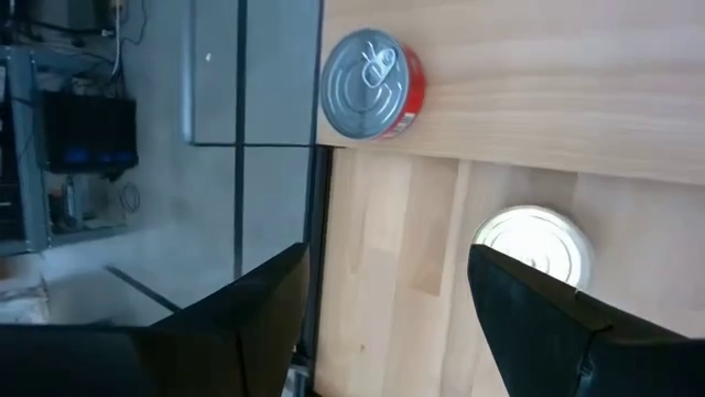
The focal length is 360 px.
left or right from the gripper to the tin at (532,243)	right
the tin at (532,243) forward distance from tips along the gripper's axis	5in
